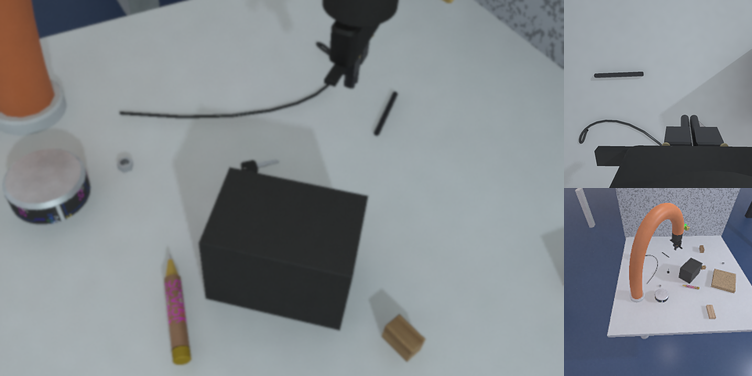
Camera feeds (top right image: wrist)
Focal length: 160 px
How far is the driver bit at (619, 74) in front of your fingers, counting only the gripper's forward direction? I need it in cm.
12.8 centimetres
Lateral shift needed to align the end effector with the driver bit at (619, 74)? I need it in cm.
11.0 centimetres to the left
